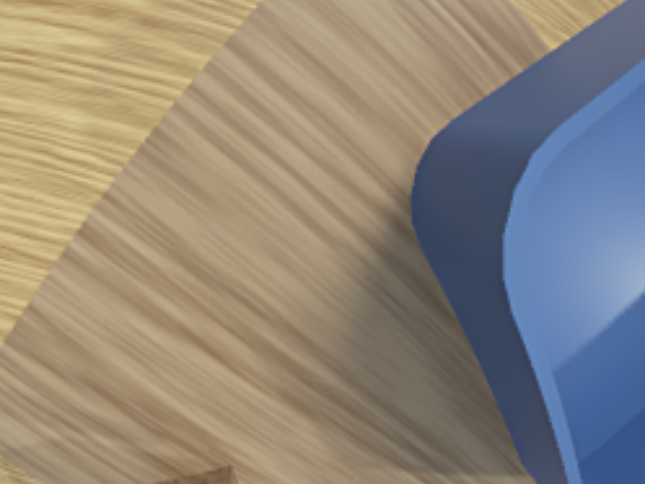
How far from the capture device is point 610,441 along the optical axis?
0.166 m

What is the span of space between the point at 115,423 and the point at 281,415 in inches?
1.91

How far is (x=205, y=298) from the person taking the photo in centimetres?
12.1

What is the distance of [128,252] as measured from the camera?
114 mm

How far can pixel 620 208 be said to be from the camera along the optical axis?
14.0 cm

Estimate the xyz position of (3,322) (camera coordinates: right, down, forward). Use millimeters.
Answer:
(-85, 20, 110)

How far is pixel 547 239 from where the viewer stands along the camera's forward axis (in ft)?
0.446

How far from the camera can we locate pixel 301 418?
0.135 m

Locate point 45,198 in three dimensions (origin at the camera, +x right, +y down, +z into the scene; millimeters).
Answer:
(-67, -12, 106)

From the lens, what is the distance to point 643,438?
6.17 inches

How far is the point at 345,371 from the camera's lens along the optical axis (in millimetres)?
135
